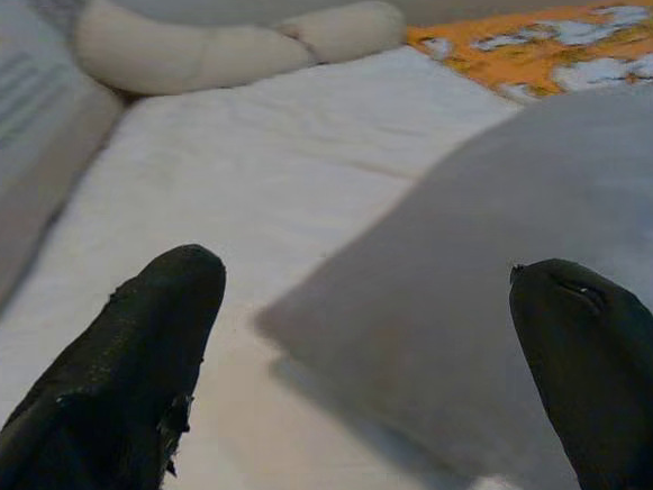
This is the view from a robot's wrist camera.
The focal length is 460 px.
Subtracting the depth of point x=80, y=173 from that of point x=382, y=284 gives -17.8 inches.
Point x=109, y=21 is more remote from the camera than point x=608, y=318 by 34.6 inches.
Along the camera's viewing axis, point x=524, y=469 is 7.8 inches out.
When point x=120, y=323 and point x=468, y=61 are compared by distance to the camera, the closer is point x=120, y=323.
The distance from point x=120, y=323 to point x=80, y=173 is 29.5 inches.
